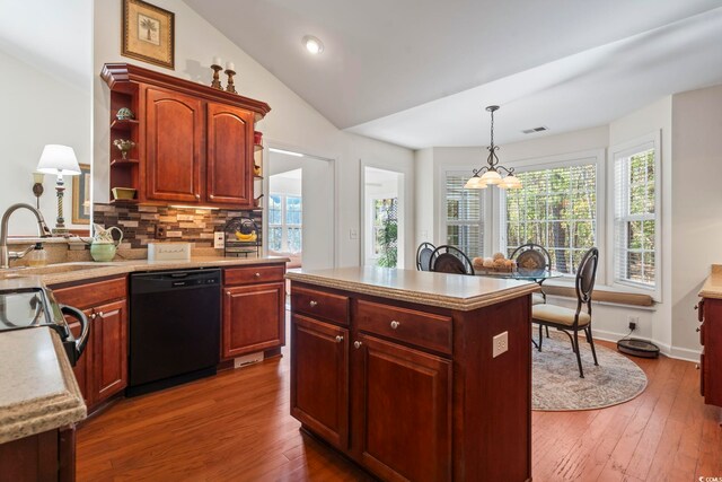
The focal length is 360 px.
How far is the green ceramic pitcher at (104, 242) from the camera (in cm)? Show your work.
Endpoints: (100, 224), (100, 261)
True size ~ 28.7 cm
Size in pixels = 261 - 224 = 37 px
Depth = focal length * true size / size in pixels = 360 * 28.7 / 37 = 279.2 cm
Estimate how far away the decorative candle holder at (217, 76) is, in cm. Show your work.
Endpoints: (216, 63), (217, 89)
True size ~ 23.8 cm
Size in pixels = sqrt((217 - 216)**2 + (89 - 63)**2) = 26 px
Depth = focal length * true size / size in pixels = 360 * 23.8 / 26 = 329.5 cm
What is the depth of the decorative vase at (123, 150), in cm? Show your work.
Endpoints: (112, 144), (135, 144)
True size ~ 17.8 cm
Size in pixels = 135 - 112 = 23 px
Depth = focal length * true size / size in pixels = 360 * 17.8 / 23 = 278.6 cm
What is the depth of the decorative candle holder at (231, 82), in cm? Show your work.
Endpoints: (230, 68), (231, 93)
True size ~ 22.7 cm
Size in pixels = sqrt((231 - 230)**2 + (93 - 68)**2) = 25 px
Depth = focal length * true size / size in pixels = 360 * 22.7 / 25 = 326.9 cm
